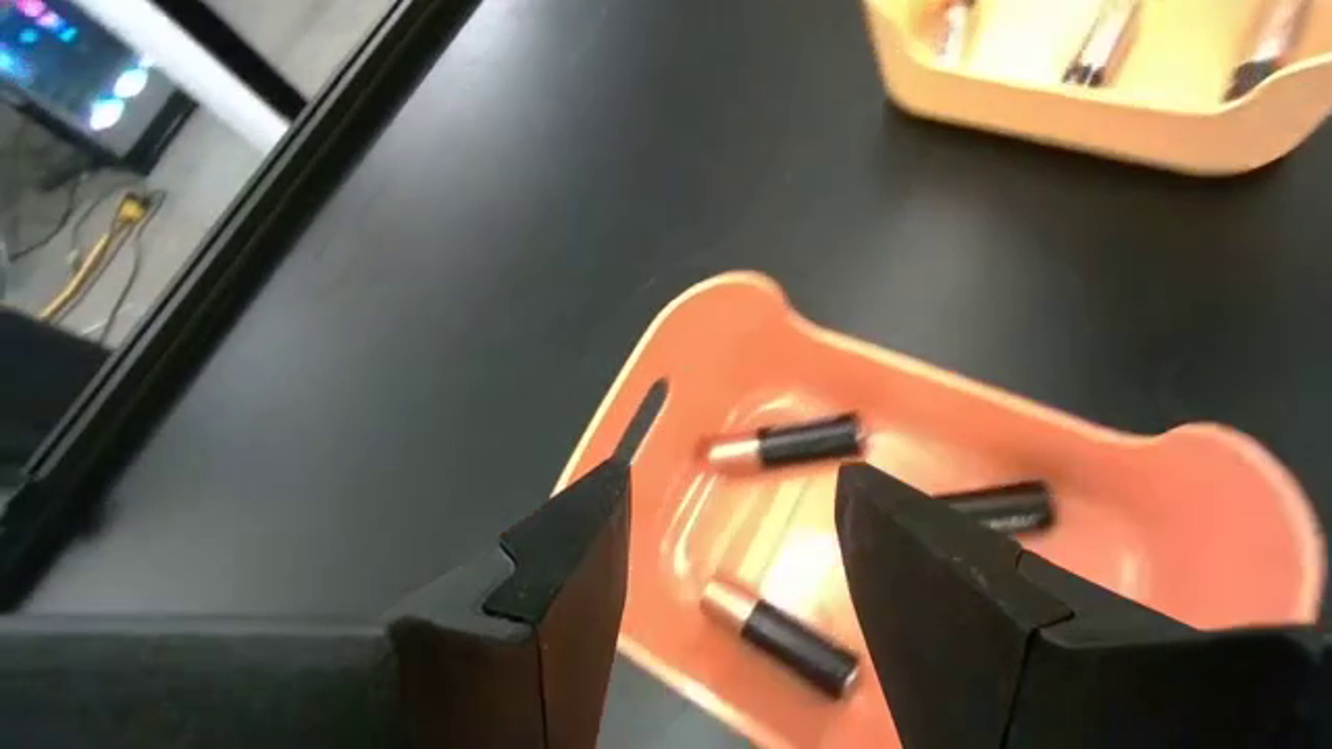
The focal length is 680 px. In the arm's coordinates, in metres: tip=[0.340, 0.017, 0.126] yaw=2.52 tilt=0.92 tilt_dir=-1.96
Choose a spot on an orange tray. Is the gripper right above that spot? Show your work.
Orange tray: pixel (783, 375)
Going straight down, the gripper lands at: (805, 616)
Gap right in the picture ≈ 0.001 m
Gap up in the picture ≈ 0.074 m
Picture right, in the arm's axes = (cos(yaw), sin(yaw)) = (cos(2.52), sin(2.52)) = (-0.813, 0.582)
Picture up, in the arm's axes = (-sin(yaw), cos(yaw)) = (-0.582, -0.813)
Move = gap right × picture right + gap up × picture up = 0.001 × (-0.813, 0.582) + 0.074 × (-0.582, -0.813) = (-0.044, -0.060) m
Goal = tip + move = (0.340, 0.017) + (-0.044, -0.060) = (0.296, -0.043) m
Distance to move = √((-0.044)² + (-0.060)²) = 0.074 m
Lined up (within 0.02 m)? 0.074 ≥ 0.02, so no
